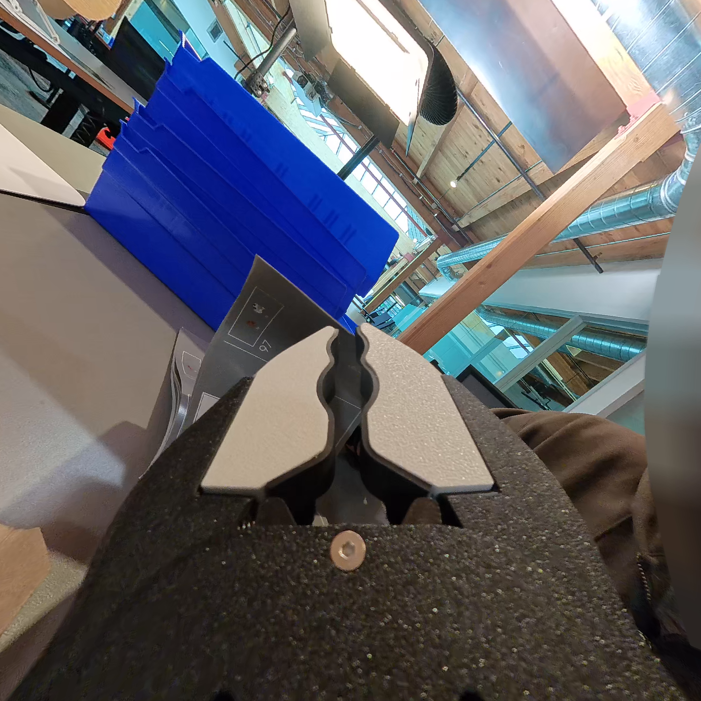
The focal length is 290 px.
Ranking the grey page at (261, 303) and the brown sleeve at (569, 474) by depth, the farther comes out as the brown sleeve.
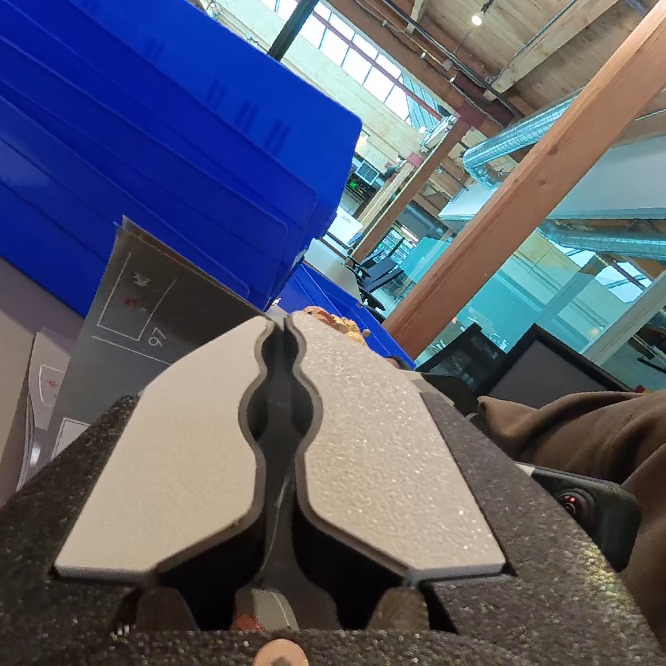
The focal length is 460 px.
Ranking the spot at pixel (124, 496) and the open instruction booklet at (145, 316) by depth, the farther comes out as the open instruction booklet at (145, 316).
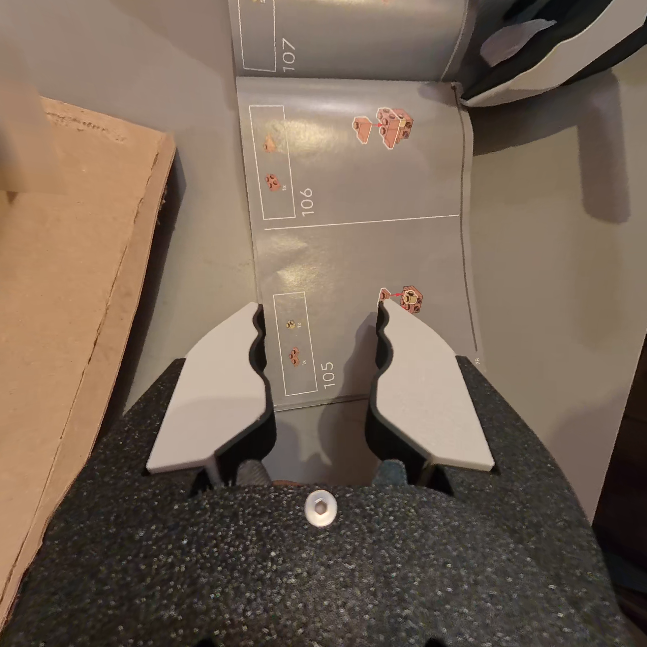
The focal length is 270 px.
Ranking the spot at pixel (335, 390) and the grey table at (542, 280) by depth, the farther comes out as the grey table at (542, 280).
